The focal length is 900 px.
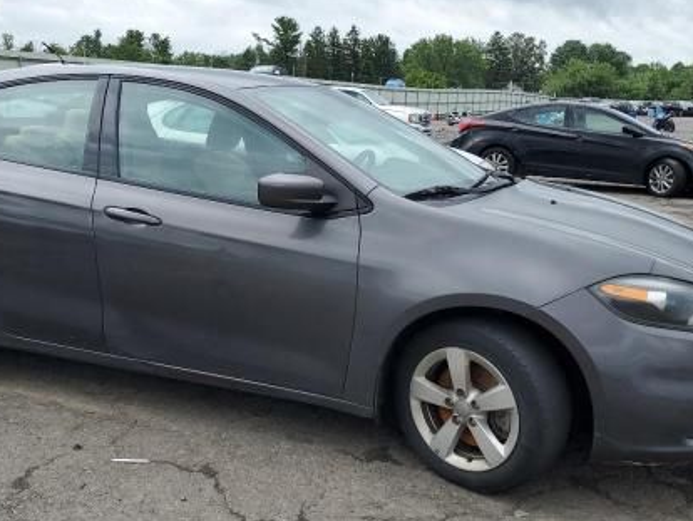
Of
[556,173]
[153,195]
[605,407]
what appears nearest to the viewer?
[605,407]

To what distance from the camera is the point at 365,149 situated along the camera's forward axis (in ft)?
12.6

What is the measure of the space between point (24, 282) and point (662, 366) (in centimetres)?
262

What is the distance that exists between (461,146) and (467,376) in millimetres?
12124

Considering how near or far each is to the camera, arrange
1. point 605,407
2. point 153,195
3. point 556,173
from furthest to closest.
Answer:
point 556,173, point 153,195, point 605,407

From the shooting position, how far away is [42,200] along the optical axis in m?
3.82

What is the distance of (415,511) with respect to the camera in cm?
320

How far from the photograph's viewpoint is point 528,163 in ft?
48.7

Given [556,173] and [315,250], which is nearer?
[315,250]

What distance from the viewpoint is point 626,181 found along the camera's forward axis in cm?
1435

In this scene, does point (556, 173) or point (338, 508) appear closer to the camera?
point (338, 508)

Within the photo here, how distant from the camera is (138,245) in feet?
12.0

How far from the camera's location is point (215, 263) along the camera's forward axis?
11.6ft

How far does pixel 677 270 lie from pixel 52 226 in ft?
8.13

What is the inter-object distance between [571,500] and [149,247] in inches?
75.3

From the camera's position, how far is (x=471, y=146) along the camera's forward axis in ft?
49.4

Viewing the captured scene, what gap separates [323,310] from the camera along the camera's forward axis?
3411mm

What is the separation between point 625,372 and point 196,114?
1.97 metres

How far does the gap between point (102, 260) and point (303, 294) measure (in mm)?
907

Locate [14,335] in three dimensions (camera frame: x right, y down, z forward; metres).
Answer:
(-1.51, 0.34, 4.02)

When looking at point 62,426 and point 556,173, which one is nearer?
point 62,426

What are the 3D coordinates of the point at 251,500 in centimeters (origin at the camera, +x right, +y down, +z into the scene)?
(-34, 87, 323)

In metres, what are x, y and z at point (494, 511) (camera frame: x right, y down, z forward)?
(0.53, 0.90, 3.24)
